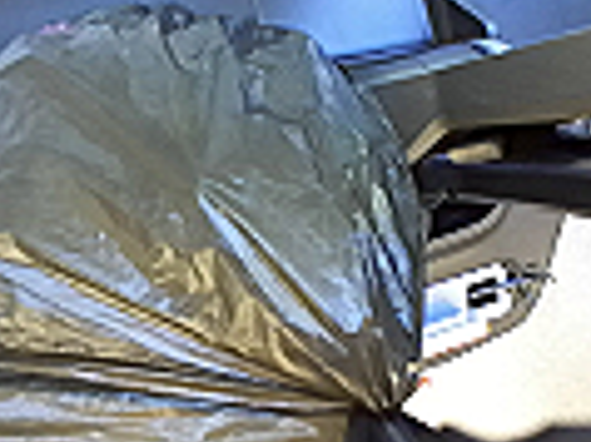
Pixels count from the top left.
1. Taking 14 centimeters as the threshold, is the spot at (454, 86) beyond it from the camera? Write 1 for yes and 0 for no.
1
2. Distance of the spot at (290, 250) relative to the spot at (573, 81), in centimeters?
about 12.9 centimeters
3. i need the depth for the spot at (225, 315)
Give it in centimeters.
about 12.8 centimeters
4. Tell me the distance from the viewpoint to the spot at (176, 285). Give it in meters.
about 0.130 meters
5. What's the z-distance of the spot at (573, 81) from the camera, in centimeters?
about 17.1 centimeters
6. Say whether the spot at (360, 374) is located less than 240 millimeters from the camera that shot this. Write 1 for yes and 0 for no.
1
